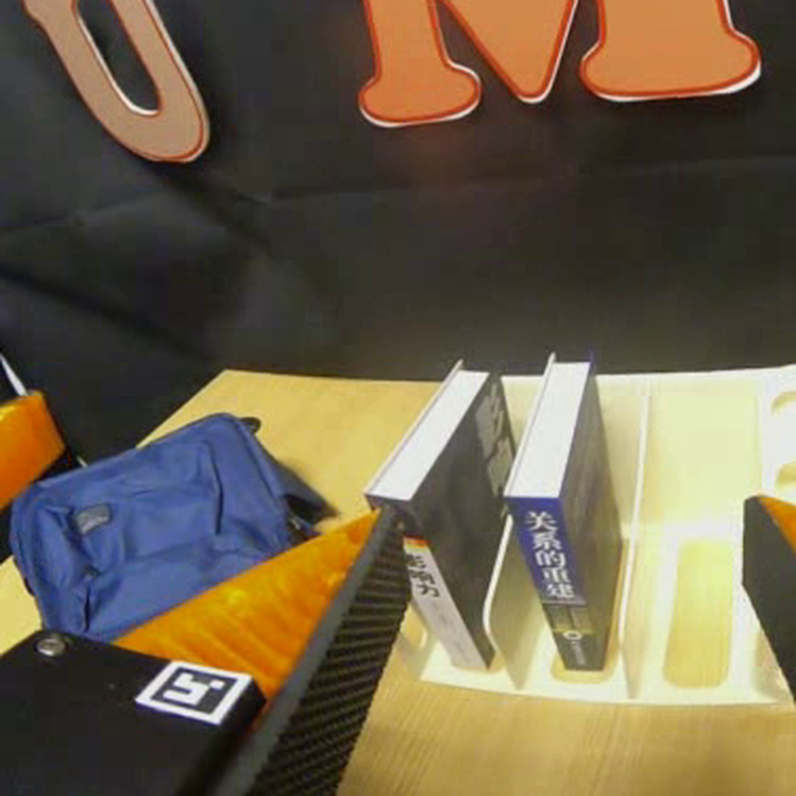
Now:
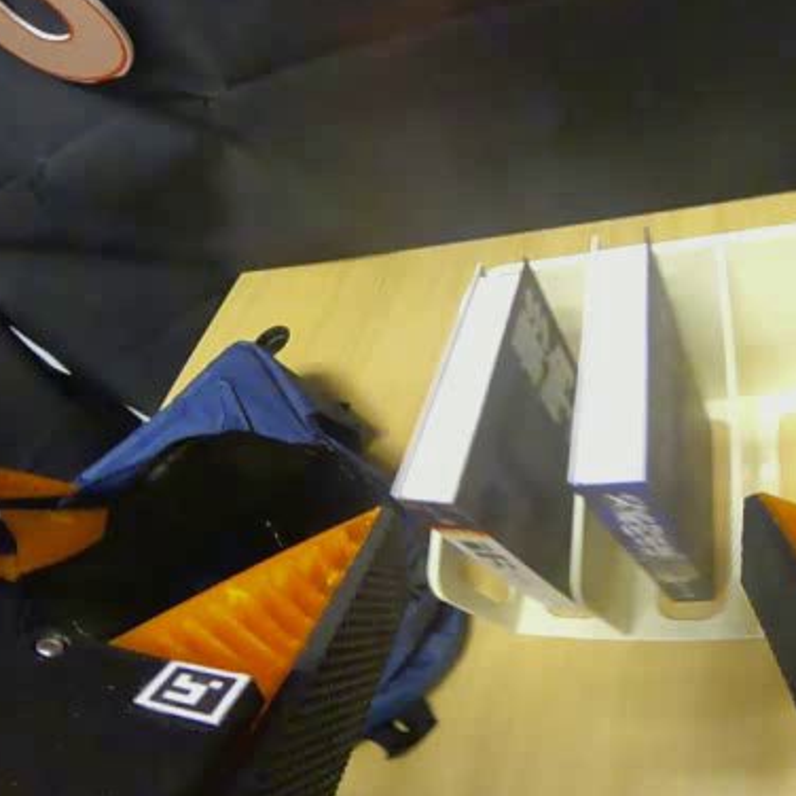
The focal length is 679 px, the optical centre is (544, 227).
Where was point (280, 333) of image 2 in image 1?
[253, 422]
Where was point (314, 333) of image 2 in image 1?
[283, 431]
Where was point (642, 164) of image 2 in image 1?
[599, 329]
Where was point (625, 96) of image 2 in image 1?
[595, 268]
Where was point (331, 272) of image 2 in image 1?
[308, 385]
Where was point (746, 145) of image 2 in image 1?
[688, 324]
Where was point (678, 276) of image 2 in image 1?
[610, 404]
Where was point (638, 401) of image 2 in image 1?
[557, 455]
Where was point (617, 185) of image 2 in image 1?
[574, 345]
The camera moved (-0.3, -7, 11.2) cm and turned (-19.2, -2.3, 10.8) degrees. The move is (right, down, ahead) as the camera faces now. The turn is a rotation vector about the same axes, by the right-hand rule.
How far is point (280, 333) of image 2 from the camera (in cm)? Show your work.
Same point in image 1: (253, 422)
Lens distortion: too large to triangulate
Depth ~ 76.2 cm
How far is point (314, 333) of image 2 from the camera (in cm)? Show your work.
Same point in image 1: (283, 431)
Lens distortion: too large to triangulate
Depth ~ 74.7 cm
